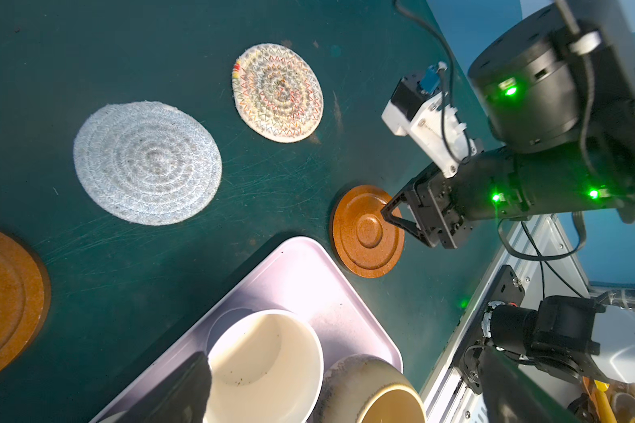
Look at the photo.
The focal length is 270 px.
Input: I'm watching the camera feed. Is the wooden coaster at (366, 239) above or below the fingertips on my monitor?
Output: above
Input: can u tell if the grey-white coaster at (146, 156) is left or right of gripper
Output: left
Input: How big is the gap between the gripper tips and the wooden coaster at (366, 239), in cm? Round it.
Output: 25
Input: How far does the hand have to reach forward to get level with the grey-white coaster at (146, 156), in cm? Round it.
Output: 17
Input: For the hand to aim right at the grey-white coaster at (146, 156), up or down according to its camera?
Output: up
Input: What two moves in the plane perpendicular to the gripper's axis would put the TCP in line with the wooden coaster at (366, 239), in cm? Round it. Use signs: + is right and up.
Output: 3, -10
